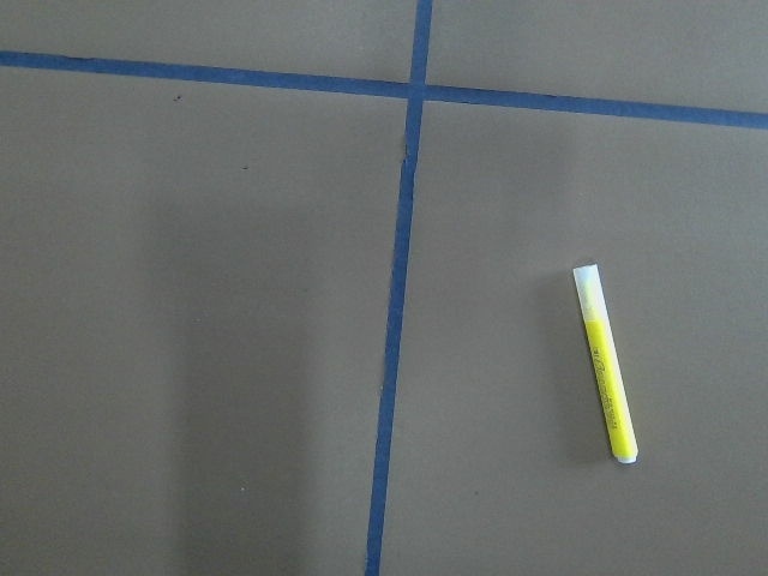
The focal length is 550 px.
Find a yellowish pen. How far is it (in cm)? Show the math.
Position in the image: (588, 276)
Edges: (584, 267), (627, 463)
Size in pixels = √((627 − 584)² + (463 − 267)²) = 201 px
True size ≈ 13.4 cm
Depth = focal length × true size / size in pixels = 550 × 13.4 / 201 = 36.7 cm
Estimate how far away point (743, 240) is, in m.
0.372
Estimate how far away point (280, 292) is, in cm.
37.5
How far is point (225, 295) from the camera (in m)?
0.376
